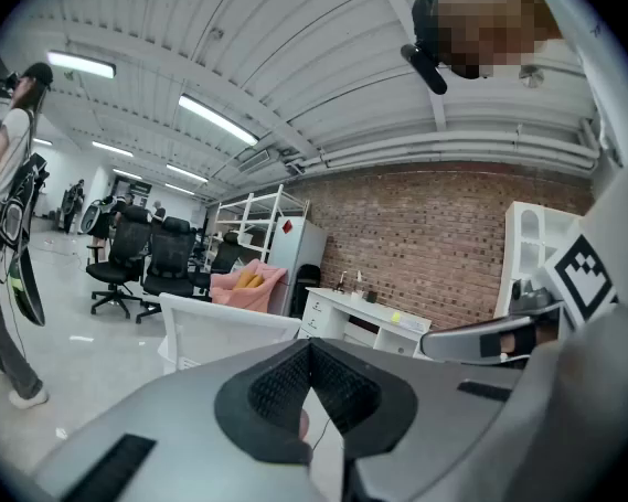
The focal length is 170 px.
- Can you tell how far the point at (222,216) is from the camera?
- I'd estimate 4707 mm.
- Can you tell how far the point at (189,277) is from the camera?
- I'd estimate 1742 mm.
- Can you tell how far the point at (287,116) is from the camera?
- I'd estimate 1984 mm.
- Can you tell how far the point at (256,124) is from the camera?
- I'd estimate 2219 mm.
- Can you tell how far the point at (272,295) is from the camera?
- I'd estimate 2085 mm.
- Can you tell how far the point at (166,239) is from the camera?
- I'd estimate 1555 mm.
